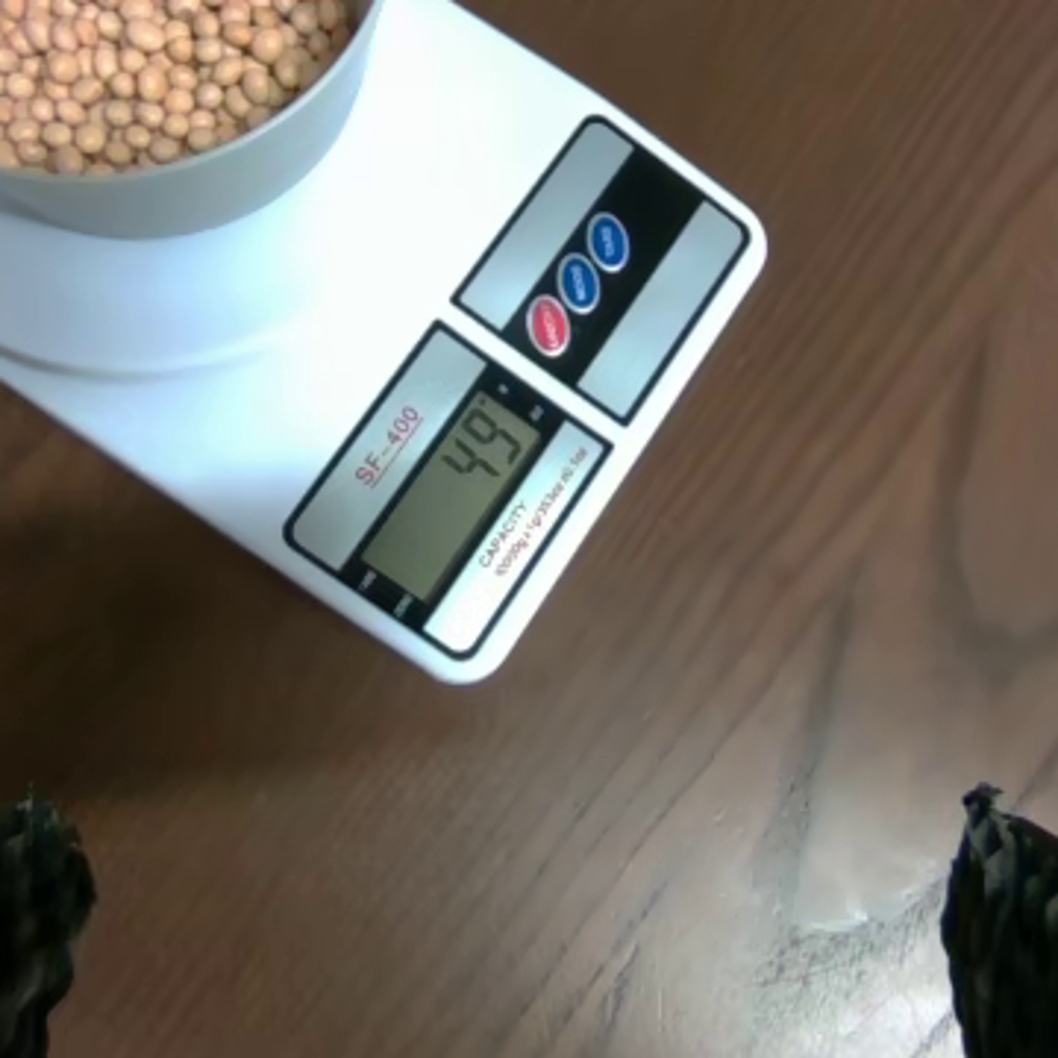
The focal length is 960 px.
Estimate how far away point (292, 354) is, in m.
0.232
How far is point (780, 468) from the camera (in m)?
0.262
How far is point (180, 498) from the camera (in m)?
0.224
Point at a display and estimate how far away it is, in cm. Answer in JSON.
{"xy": [480, 456], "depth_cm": 23.7}
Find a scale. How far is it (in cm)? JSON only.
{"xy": [383, 365], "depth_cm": 23.6}
